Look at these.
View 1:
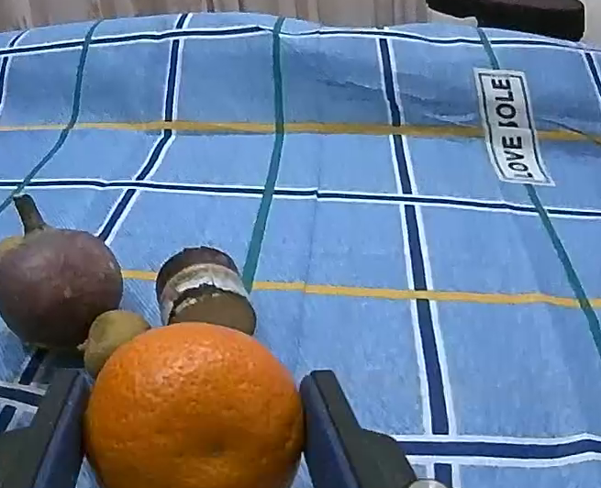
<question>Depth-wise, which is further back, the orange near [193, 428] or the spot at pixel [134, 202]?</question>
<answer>The spot at pixel [134, 202]</answer>
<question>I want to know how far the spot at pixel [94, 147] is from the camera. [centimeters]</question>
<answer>35.9 centimeters</answer>
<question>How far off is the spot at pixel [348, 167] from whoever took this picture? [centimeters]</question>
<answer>33.1 centimeters</answer>
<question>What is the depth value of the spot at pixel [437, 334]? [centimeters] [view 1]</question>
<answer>21.7 centimeters</answer>
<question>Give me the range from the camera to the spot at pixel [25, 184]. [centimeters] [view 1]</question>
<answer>32.3 centimeters</answer>
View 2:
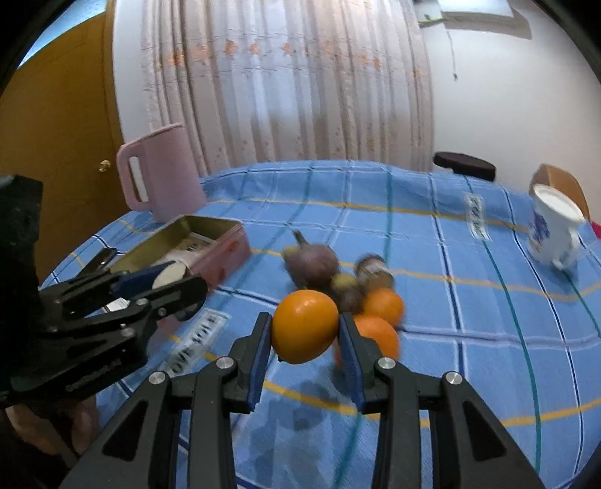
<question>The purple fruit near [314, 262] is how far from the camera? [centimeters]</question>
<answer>21.2 centimeters</answer>
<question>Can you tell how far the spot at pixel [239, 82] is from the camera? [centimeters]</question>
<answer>87.6 centimeters</answer>
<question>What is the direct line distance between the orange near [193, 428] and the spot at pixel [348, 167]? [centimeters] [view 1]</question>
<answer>25.0 centimeters</answer>
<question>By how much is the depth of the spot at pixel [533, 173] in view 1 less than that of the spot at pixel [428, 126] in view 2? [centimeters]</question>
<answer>146.2 centimeters</answer>
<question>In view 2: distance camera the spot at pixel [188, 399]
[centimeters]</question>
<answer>6.2 centimeters</answer>
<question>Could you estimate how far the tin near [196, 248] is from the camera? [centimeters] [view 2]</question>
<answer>33.7 centimeters</answer>
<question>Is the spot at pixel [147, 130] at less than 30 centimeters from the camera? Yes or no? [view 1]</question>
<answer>No</answer>
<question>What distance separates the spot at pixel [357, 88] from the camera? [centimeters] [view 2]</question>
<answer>124.2 centimeters</answer>
